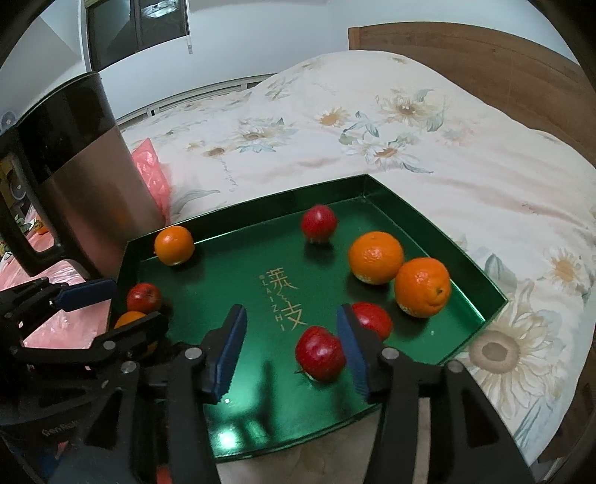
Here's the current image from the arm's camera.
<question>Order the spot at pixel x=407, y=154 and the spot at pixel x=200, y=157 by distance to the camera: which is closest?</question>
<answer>The spot at pixel x=407, y=154</answer>
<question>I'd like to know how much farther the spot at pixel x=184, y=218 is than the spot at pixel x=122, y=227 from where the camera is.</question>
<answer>Approx. 73 mm</answer>
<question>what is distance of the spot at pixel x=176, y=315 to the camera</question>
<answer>Approx. 172 mm</answer>
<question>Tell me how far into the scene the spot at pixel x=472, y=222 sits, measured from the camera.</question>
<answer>Approx. 216 mm</answer>
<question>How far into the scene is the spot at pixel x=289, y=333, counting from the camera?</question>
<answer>Approx. 157 mm</answer>
